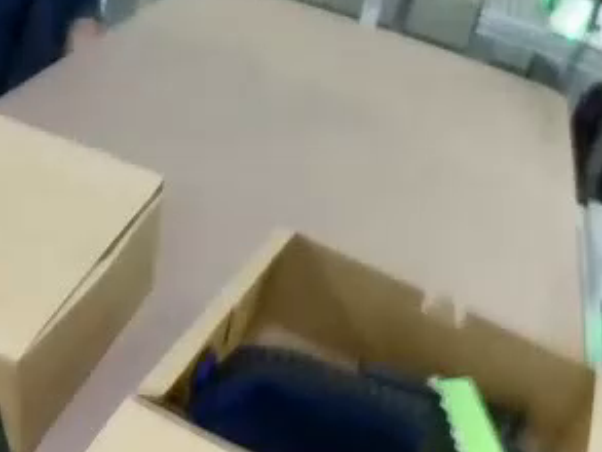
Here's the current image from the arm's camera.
How far is point (38, 403) located from point (596, 124)? [cm] Leave out the unit.
219.1
Can you tell me which is farther away, point (5, 259) or point (596, 124)?
point (596, 124)
Point (83, 268) or point (504, 354), farther from camera?
point (504, 354)
From where this photo was taken, how far away is point (148, 366)? [cm] Leave out the unit.
47.5
Point (58, 17) is how far from the camera? [cm] Leave out the unit.
79.0
distance from camera to point (38, 403)? [cm] Leave out the unit.
38.7
